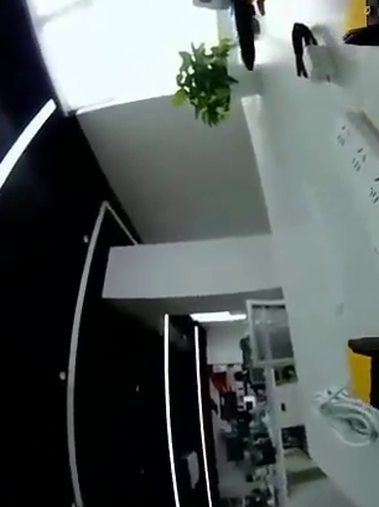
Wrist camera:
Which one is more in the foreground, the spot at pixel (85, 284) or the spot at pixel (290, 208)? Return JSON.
{"result": "spot at pixel (290, 208)"}
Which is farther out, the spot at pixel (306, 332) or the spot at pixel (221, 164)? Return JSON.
{"result": "spot at pixel (221, 164)"}
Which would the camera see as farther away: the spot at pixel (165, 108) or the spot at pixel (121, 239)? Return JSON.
{"result": "spot at pixel (121, 239)"}
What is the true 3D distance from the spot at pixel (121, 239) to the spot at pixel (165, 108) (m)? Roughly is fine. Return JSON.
{"result_m": 2.1}
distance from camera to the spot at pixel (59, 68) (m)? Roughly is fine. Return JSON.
{"result_m": 2.0}
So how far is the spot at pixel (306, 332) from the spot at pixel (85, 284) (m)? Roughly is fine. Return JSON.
{"result_m": 2.7}
